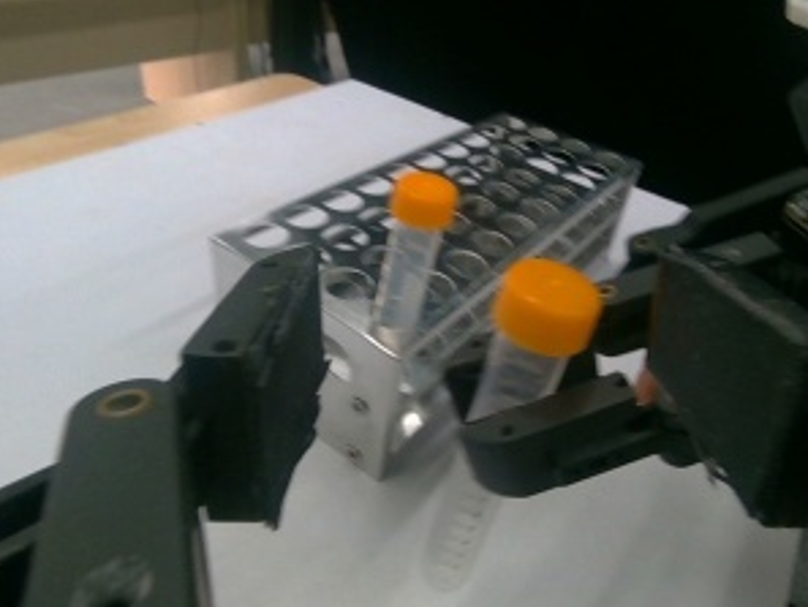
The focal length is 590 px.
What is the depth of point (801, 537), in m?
0.241
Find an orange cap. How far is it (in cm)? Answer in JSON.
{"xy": [548, 303], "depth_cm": 11.6}
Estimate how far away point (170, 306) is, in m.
0.315
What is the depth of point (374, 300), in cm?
22.5
